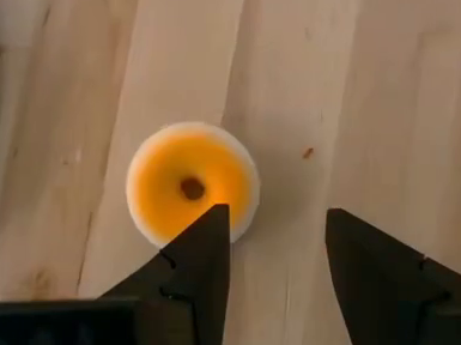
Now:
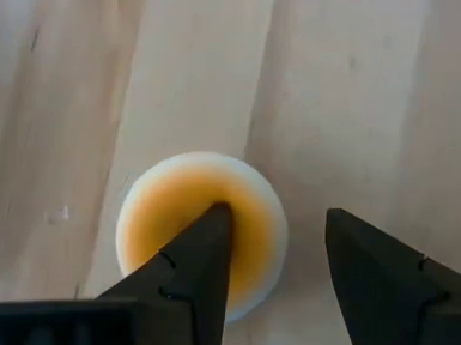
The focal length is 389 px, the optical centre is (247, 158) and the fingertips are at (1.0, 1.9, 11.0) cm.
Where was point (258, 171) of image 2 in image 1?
[235, 137]
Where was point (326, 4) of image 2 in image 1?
out of view
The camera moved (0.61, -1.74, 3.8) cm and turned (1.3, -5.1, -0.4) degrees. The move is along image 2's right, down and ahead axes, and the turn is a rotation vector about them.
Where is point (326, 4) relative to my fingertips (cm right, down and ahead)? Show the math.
Same point in image 1: out of view, so can't triangulate
Depth ≈ 13.2 cm
Right of the camera = (x - centre x) × depth / focal length = (326 - 247) × 13.2 / 389 = 2.7 cm
Down from the camera = (y - centre y) × depth / focal length = (4 - 158) × 13.2 / 389 = -5.2 cm
From the fingertips = (right, down, depth) - fingertips = (2.7, -5.2, 13.2) - (1.0, 1.9, 11.0) = (1.7, -7.1, 2.2) cm
Would closing now pinch that exact spot? no
